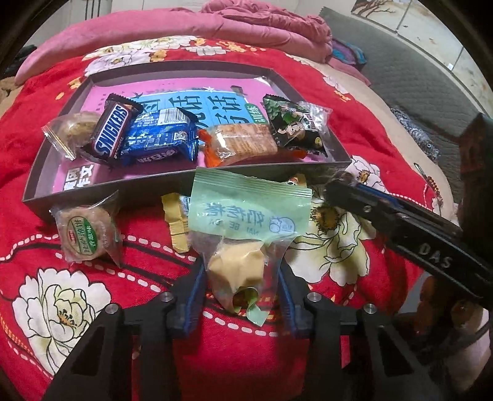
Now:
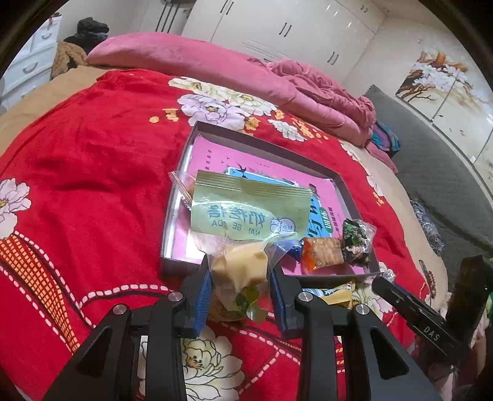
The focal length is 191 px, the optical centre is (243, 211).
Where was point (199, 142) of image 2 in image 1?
[94, 91]
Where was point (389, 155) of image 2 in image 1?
[357, 68]
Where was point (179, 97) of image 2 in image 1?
[87, 66]
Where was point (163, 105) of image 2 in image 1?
[69, 80]
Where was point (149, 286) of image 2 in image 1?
[31, 237]
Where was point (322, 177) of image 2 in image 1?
[251, 77]
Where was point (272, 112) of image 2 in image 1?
[191, 41]
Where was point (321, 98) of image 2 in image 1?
[254, 19]
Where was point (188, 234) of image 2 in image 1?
[66, 175]
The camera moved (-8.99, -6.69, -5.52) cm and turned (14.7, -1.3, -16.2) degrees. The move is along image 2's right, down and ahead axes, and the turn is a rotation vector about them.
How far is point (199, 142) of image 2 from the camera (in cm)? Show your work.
In image 1: (94, 91)
Lens distortion: too large to triangulate
Depth by eye ≈ 26.8 cm
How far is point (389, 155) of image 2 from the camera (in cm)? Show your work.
In image 1: (357, 68)
Lens distortion: too large to triangulate
Depth by eye ≈ 120.6 cm
